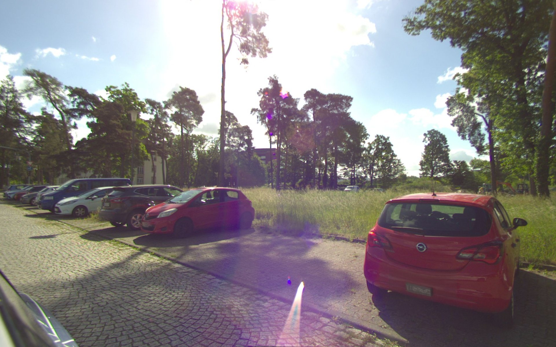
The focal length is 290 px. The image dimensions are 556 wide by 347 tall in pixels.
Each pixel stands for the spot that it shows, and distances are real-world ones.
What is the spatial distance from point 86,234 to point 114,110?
114 ft

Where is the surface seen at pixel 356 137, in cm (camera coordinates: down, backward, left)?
(-627, -5253, -1515)

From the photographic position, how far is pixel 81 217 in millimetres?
14398

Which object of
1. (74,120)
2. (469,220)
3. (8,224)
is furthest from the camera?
(74,120)

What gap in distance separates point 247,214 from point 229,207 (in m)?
0.84

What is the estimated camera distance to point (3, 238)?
27.9ft

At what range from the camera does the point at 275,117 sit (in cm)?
5758

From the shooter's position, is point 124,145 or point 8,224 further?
point 124,145

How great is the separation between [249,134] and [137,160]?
31.4 metres

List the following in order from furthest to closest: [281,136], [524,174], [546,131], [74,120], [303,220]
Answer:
1. [281,136]
2. [74,120]
3. [524,174]
4. [546,131]
5. [303,220]

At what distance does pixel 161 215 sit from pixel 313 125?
52.3 m

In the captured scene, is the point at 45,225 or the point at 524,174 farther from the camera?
the point at 524,174

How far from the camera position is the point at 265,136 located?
56.4 m

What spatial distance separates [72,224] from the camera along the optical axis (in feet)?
42.2

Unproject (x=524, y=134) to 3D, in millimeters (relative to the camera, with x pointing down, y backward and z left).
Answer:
(-2742, -21336, -18558)

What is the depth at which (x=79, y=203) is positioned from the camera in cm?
1440

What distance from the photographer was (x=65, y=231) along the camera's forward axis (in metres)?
10.9

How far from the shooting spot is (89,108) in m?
37.8

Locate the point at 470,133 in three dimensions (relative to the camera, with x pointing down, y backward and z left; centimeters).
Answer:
(-534, -4081, -2783)

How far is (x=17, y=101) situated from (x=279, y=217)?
8182 centimetres

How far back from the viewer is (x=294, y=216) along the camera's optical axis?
1098cm

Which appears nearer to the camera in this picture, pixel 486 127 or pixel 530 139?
pixel 530 139

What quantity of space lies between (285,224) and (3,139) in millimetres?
77286
